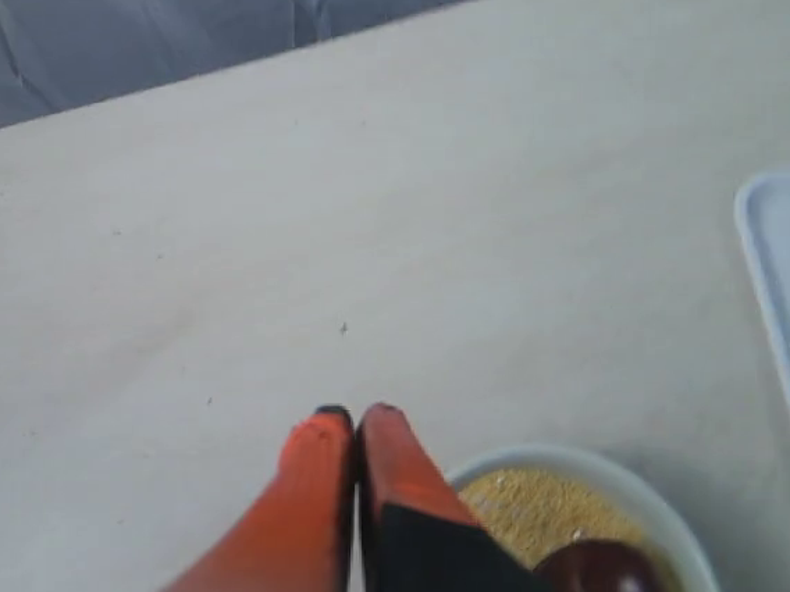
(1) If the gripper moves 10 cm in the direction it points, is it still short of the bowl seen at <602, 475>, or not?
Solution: Yes.
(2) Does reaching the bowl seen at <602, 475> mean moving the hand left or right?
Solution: Confirmed: right.
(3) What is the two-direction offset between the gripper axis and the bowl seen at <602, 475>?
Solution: Shift 10.3 cm right and 11.0 cm down.
